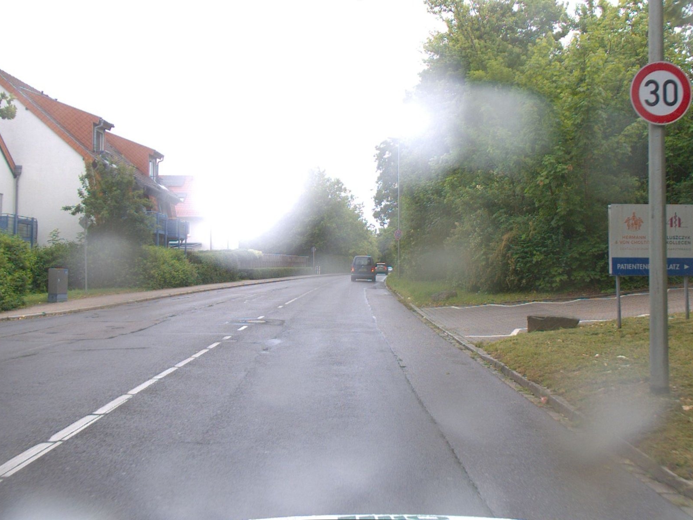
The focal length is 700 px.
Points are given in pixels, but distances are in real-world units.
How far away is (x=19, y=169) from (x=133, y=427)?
34564 millimetres

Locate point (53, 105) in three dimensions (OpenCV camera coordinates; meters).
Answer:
(-16.14, -8.14, 38.78)

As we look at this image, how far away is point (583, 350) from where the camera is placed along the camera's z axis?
9855mm

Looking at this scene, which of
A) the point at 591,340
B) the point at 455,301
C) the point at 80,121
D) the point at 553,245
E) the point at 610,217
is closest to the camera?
the point at 591,340

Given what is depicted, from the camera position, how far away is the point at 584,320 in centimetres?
1506

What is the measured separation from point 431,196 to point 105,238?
51.1 ft

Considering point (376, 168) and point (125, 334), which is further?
point (376, 168)

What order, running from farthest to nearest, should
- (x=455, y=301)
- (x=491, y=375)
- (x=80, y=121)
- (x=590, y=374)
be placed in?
(x=80, y=121) > (x=455, y=301) > (x=491, y=375) > (x=590, y=374)

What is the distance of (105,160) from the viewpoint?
39008 millimetres

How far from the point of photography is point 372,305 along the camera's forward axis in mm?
23691

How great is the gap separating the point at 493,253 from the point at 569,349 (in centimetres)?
1323

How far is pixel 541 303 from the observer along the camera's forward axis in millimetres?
20312

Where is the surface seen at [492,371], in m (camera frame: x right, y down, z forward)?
(2.07, 1.51, 9.89)

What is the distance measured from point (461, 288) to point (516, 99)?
7315 mm

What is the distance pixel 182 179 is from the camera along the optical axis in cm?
7204

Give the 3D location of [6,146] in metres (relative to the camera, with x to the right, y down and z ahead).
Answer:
(-17.68, -5.63, 36.61)

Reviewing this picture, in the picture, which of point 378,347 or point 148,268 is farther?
point 148,268

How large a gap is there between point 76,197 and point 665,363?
33973 millimetres

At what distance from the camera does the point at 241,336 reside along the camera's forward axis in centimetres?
1371

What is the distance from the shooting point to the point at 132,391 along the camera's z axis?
7.88 metres

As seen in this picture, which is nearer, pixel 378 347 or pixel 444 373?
pixel 444 373

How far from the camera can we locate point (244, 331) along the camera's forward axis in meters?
14.7

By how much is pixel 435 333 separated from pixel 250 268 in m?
41.3
